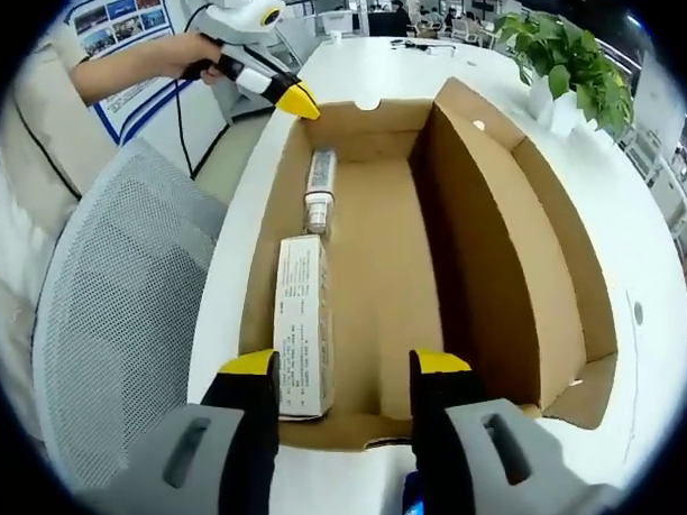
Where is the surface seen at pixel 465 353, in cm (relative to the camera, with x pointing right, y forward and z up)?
(9.5, 15.7, -7.6)

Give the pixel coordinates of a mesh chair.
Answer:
(119, 321)

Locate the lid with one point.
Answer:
(546,254)

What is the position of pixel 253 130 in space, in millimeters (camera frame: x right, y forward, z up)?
(-876, 1928, 1218)

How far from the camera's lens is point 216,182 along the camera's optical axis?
158.4 cm

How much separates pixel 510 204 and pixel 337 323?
0.17 meters

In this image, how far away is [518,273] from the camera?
0.11m

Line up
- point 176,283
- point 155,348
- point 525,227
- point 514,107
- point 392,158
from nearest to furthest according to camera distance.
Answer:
point 525,227 < point 155,348 < point 176,283 < point 392,158 < point 514,107

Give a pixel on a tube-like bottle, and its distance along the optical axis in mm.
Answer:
(319, 189), 231 mm

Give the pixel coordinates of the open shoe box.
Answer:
[377, 254]

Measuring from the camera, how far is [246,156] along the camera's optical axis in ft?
5.59

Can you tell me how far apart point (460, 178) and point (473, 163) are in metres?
0.02

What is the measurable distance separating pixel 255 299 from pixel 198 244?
0.18 m

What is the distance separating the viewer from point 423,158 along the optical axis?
258 mm

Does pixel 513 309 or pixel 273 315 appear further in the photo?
pixel 273 315

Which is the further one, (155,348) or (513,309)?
(155,348)

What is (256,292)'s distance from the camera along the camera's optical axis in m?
0.13

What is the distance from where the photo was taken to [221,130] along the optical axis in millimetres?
1908

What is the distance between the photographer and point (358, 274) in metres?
0.21

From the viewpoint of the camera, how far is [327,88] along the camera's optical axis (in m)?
0.46

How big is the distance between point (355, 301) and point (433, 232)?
0.340 feet

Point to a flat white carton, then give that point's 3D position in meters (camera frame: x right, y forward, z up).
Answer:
(301, 327), at (-0.024, 0.131, -0.040)
